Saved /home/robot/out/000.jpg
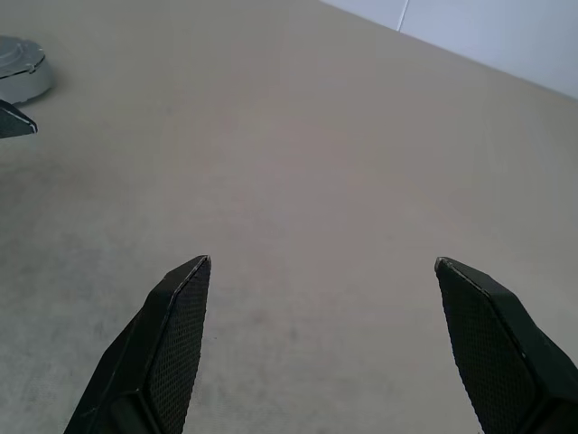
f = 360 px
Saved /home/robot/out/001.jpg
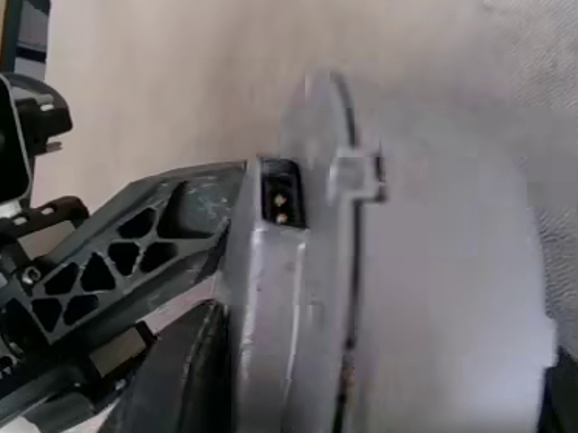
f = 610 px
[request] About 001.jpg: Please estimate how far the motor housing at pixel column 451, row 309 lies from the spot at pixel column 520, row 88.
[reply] 6.6 cm.
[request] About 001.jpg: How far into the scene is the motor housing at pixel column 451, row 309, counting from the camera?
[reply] 6.9 cm.
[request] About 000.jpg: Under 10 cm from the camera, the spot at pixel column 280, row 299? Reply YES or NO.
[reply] NO.
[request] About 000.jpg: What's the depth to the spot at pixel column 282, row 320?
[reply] 21.4 cm.
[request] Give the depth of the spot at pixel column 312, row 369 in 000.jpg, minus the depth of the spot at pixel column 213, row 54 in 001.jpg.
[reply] -6.1 cm.
